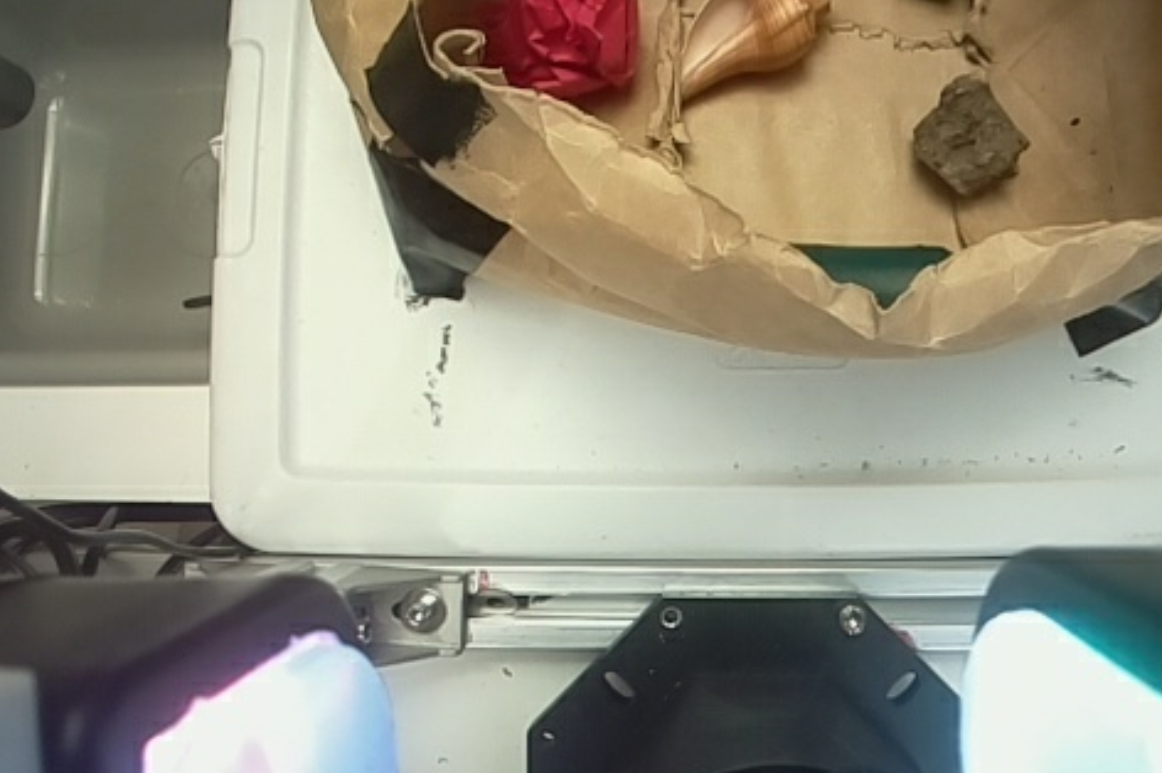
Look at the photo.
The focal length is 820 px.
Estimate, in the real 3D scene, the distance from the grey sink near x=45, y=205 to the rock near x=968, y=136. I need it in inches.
15.7in

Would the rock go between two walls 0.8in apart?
No

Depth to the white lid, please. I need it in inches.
11.4in

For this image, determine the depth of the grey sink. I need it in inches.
14.3in

